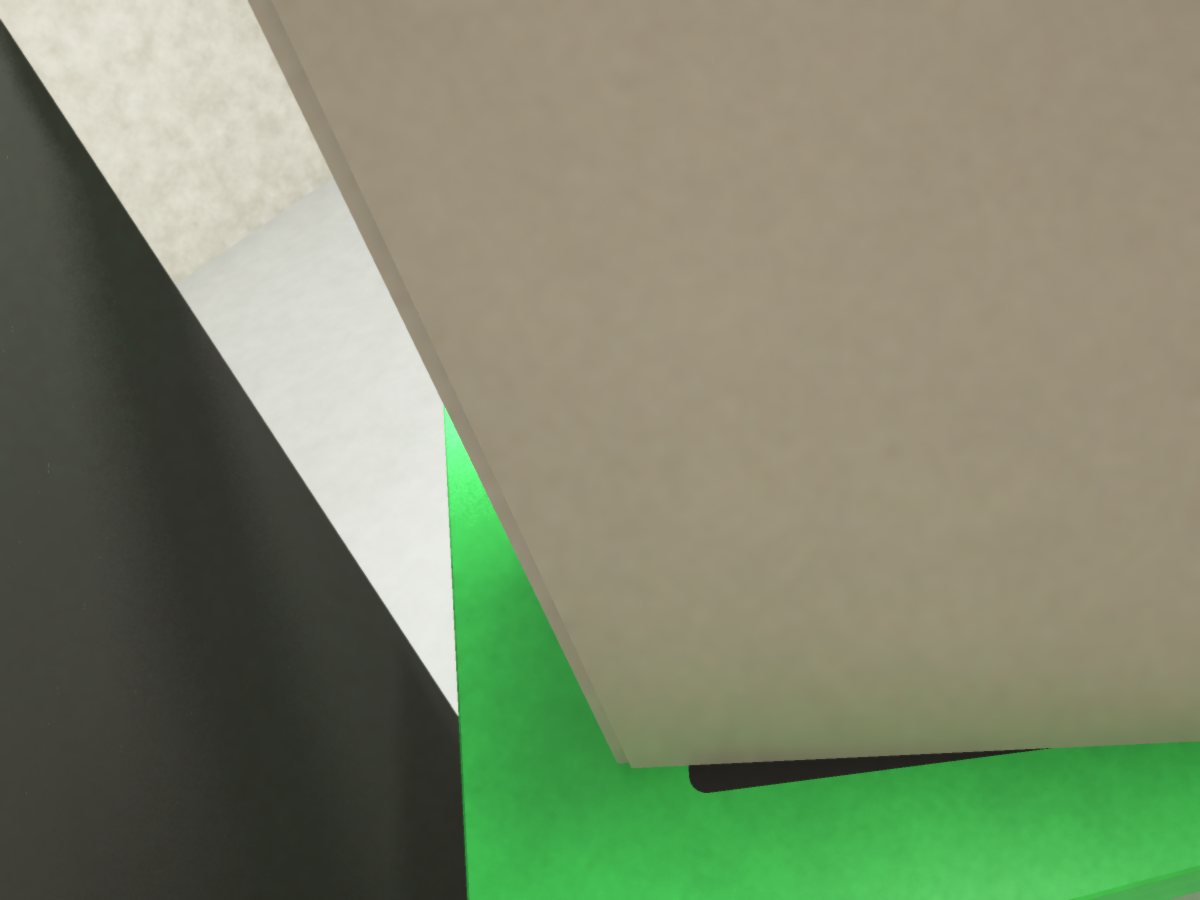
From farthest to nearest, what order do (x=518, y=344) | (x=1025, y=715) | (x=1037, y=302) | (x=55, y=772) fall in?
1. (x=55, y=772)
2. (x=1025, y=715)
3. (x=518, y=344)
4. (x=1037, y=302)

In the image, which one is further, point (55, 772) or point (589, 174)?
point (55, 772)

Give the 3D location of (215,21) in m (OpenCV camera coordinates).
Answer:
(-1.177, -1.312, 3.049)

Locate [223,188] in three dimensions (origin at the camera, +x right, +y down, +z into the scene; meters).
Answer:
(-1.222, -0.849, 3.233)

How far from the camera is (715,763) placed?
1.910 ft

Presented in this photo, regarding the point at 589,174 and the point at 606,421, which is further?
the point at 606,421

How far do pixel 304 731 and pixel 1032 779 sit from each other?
72.9cm

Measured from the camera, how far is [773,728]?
0.550 meters

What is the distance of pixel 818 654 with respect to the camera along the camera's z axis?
0.497 meters

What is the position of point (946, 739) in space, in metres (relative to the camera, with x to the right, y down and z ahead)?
(0.189, 0.158, 0.542)

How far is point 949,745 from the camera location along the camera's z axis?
0.546m

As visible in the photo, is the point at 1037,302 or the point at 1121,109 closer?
the point at 1121,109

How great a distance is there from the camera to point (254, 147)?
326.5 centimetres

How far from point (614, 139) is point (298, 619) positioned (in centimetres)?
88.5

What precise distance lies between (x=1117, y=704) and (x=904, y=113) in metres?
0.353

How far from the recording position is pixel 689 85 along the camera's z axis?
0.299 m

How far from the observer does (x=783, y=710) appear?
0.536m

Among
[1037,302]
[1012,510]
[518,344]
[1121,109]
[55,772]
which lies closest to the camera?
[1121,109]

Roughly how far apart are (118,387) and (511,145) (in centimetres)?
66.3

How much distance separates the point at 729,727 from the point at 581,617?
0.123m

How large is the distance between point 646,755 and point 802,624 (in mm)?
155

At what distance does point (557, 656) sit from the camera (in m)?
0.668

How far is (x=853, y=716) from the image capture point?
0.534 meters
